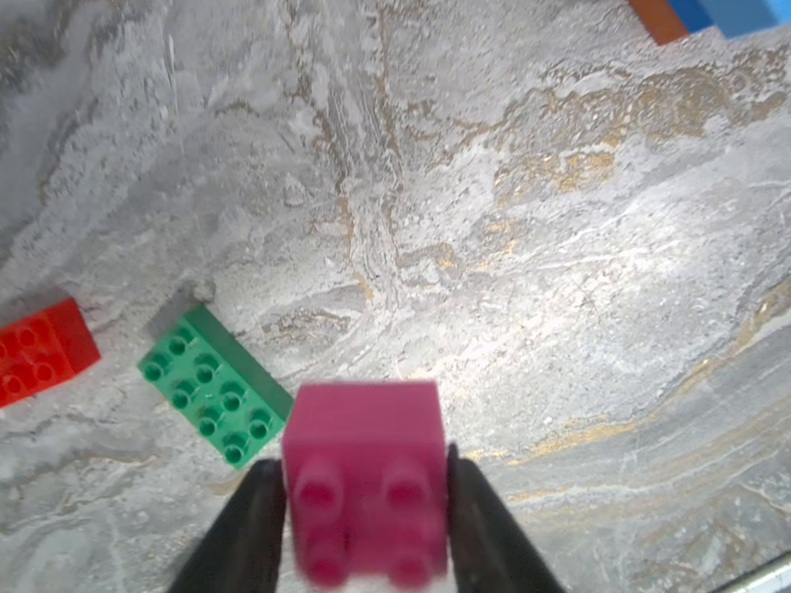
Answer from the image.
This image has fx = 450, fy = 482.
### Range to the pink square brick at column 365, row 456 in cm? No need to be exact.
Around 8 centimetres.

